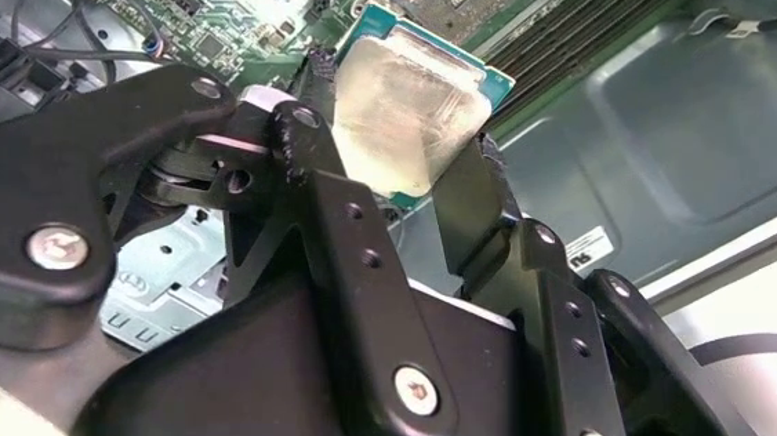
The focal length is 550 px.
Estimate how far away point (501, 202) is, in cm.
12.6
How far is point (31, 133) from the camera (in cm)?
7.4
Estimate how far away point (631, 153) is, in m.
0.259
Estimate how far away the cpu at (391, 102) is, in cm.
14.5
